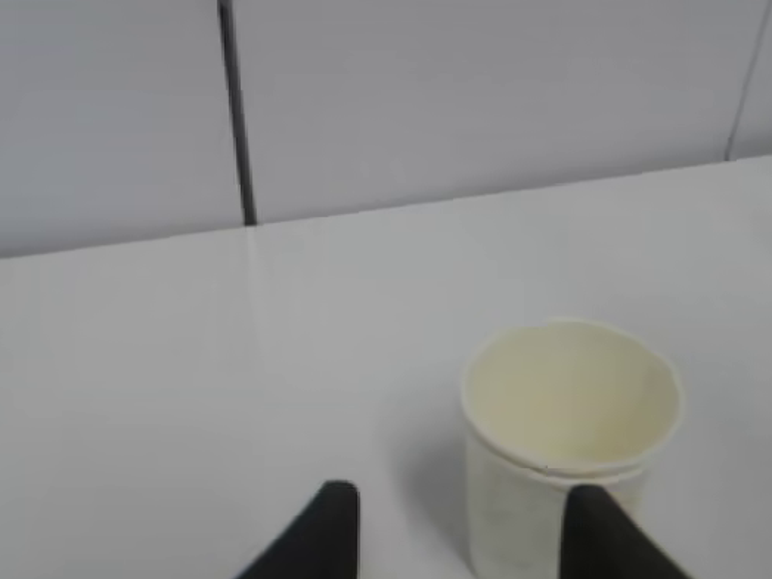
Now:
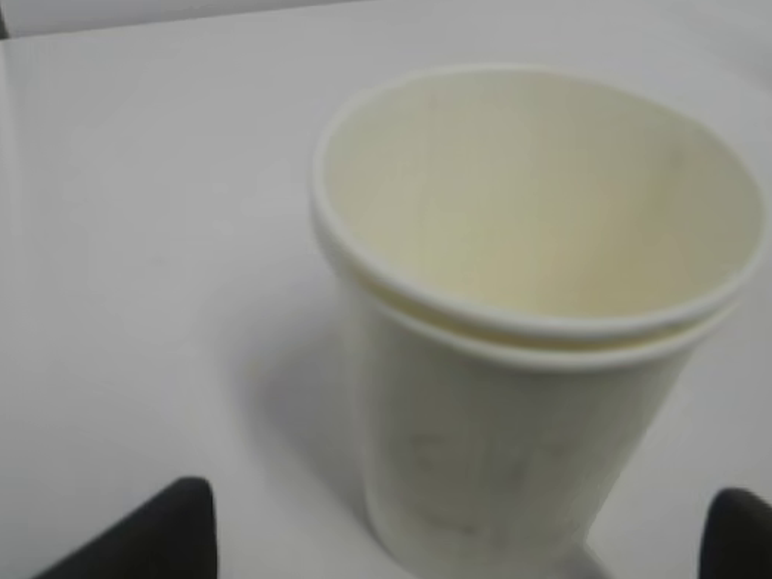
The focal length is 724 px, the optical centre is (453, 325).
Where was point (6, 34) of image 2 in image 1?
[256, 222]
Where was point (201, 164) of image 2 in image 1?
[379, 324]
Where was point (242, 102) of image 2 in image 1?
[406, 277]
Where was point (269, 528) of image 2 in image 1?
[414, 560]
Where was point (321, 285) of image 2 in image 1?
[450, 414]
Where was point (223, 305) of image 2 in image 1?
[391, 423]
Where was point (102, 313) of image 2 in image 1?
[322, 424]
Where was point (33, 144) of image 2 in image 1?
[277, 306]
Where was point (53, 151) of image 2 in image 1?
[290, 311]
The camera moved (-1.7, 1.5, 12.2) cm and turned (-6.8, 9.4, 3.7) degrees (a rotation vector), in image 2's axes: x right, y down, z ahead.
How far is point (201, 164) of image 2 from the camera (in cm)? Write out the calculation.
Same point in image 1: (379, 324)
Lens distortion: small
With the camera's turn undone = (379, 324) rotated by (6.8, -9.4, -3.7) degrees = (252, 245)
Shift in y = 245 − 164 = 81 px
Pixels from centre = 245 − 325 = -80 px
Depth = (focal length × move down − pixels from centre × move ahead) / shift = (724 × 1.5 − (-80) × 12.2) / 81 = (1086 − (-976)) / 81 = 2062 / 81 = 25.5 cm
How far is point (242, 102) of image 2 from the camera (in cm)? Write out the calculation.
Same point in image 1: (406, 277)
Lens distortion: small
With the camera's turn undone = (406, 277) rotated by (6.8, -9.4, -3.7) degrees = (277, 194)
Shift in y = 194 − 102 = 92 px
Pixels from centre = 194 − 325 = -131 px
Depth = (focal length × move down − pixels from centre × move ahead) / shift = (724 × 1.5 − (-131) × 12.2) / 92 = (1086 − (-1598.2)) / 92 = 2684.2 / 92 = 29.2 cm
